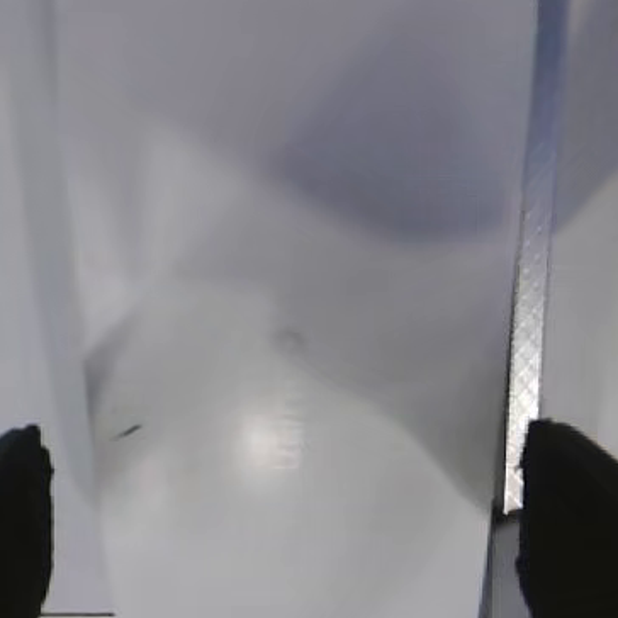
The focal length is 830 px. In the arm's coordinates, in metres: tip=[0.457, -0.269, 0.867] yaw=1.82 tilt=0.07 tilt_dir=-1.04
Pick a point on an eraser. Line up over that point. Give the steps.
Eraser: pixel (286, 265)
Where the gripper would land: (286, 417)
Error right in the image ≈ -0.001 m
Error up in the image ≈ 0.026 m
Image right, in the arm's axes = (cos(yaw), sin(yaw)) = (cos(1.82), sin(1.82)) = (-0.247, 0.969)
Image up, in the arm's axes = (-sin(yaw), cos(yaw)) = (-0.969, -0.247)
Move = error right * image right + error up * image up = -0.001 * (-0.247, 0.969) + 0.026 * (-0.969, -0.247) = (-0.025, -0.007) m
New position = tip + move = (0.457, -0.269) + (-0.025, -0.007) = (0.432, -0.276) m
Distance to move = sqrt((-0.025)^2 + (-0.007)^2) = 0.026 m
Lined up before moving (within 0.02 m)? 0.026 >= 0.02, so no
